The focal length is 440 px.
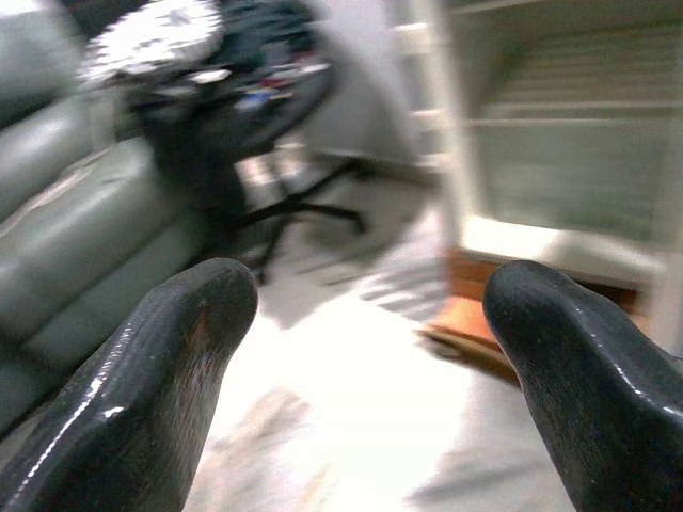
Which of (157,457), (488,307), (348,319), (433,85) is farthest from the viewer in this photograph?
(348,319)

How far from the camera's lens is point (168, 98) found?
3.084 ft

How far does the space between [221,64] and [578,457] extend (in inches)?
44.11

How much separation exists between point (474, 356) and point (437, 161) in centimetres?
42.1

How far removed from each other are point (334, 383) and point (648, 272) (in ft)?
2.08

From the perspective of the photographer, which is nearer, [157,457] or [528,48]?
[157,457]

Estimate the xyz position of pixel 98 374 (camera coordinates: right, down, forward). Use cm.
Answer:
(-3.2, 1.5, 5.6)

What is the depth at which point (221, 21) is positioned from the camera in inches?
41.34

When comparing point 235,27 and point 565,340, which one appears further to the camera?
point 235,27

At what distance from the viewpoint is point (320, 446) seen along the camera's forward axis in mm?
878

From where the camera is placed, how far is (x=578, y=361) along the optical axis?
0.07 metres

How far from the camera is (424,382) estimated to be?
899mm

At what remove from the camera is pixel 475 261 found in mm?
840

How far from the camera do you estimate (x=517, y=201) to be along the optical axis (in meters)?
0.79

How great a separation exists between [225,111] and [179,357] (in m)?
1.00

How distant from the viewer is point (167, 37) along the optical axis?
99.5cm

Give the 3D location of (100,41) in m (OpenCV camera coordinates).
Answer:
(-0.573, -0.509, 1.015)

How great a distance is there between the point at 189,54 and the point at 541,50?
2.474 feet

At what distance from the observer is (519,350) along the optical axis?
0.289ft

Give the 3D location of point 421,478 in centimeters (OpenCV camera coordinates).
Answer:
(14.0, 40.3, 78.5)

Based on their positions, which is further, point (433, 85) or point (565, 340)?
point (433, 85)

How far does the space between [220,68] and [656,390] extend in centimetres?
110.2

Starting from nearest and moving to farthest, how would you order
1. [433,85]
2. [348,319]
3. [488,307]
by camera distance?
[488,307]
[433,85]
[348,319]
